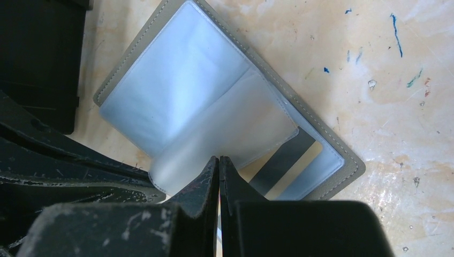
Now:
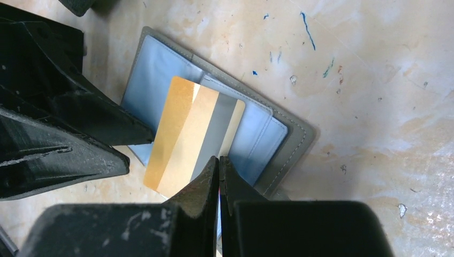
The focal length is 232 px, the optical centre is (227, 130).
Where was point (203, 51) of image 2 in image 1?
[263, 35]
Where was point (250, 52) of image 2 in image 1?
[324, 46]
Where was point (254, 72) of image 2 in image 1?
[326, 69]
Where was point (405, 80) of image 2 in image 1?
out of view
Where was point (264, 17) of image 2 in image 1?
[346, 11]
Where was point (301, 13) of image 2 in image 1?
[392, 15]
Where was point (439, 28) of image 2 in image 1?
out of view
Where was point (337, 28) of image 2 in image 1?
[430, 38]
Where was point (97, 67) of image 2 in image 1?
[106, 29]
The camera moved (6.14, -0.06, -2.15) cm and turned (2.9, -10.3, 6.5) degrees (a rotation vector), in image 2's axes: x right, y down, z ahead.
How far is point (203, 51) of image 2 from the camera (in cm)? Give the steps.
Same point in image 1: (263, 35)
Lens distortion: small
With the camera's turn undone = (263, 35) rotated by (-2.9, 10.3, -6.5) degrees = (295, 39)
Disparity in x = 295 - 203 = 92 px
Pixels from centre = 295 - 227 = 68 px
Depth = (focal length * move right - pixels from centre * move ahead) / disparity = (232 * 6.14 - 68 * (-2.15)) / 92 = (1424.48 - (-146.2)) / 92 = 1570.68 / 92 = 17.1 cm
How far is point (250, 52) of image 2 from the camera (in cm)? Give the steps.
Same point in image 1: (324, 46)
Lens distortion: small
With the camera's turn undone = (324, 46) rotated by (-2.9, 10.3, -6.5) degrees = (364, 38)
Disparity in x = 364 - 250 = 114 px
Pixels from centre = 364 - 227 = 137 px
Depth = (focal length * move right - pixels from centre * move ahead) / disparity = (232 * 6.14 - 137 * (-2.15)) / 114 = (1424.48 - (-294.55)) / 114 = 1719.03 / 114 = 15.1 cm
